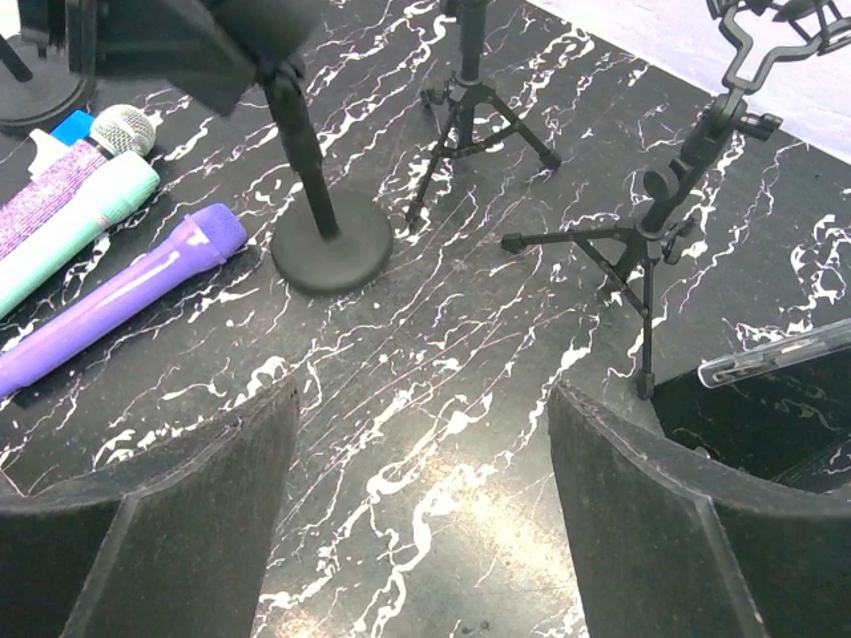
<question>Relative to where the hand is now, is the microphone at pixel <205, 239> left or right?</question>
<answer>left</answer>
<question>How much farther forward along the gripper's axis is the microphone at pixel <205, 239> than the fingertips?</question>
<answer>25.0 cm</answer>
